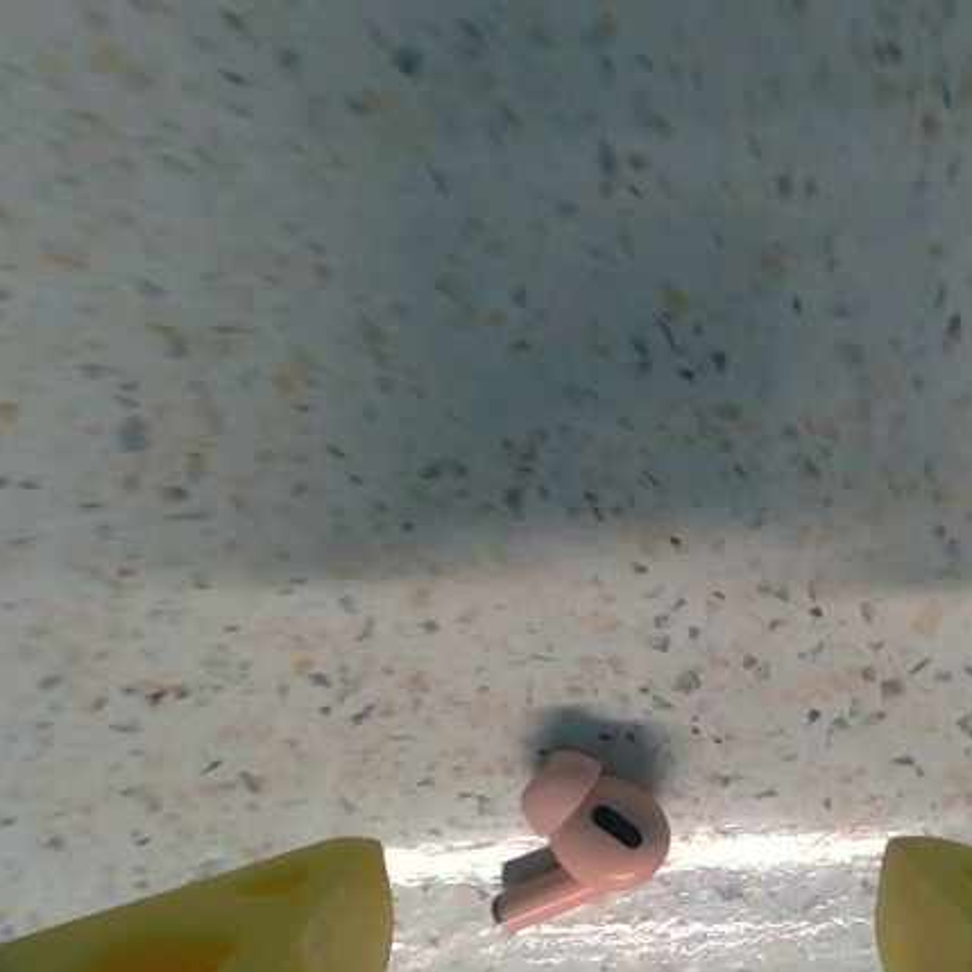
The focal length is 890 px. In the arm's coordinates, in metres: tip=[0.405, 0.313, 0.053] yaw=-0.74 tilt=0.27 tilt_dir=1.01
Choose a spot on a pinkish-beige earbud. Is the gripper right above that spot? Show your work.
Pinkish-beige earbud: pixel (608, 832)
Spot straight below the gripper: (643, 737)
Gap right in the image ≈ -0.005 m
Gap up in the image ≈ -0.008 m
Image right, in the arm's axes = (cos(yaw), sin(yaw)) = (cos(-0.74), sin(-0.74)) = (0.738, -0.674)
Image up, in the arm's axes = (-sin(yaw), cos(yaw)) = (0.674, 0.738)
Move = gap right × image right + gap up × image up = -0.005 × (0.738, -0.674) + (-0.008) × (0.674, 0.738) = (-0.009, -0.003) m
Goal = tip + move = (0.405, 0.313) + (-0.009, -0.003) = (0.396, 0.310) m
Length of the move = √((-0.009)² + (-0.003)²) = 0.009 m
Lined up (within 0.02 m)? 0.009 < 0.02, so yes
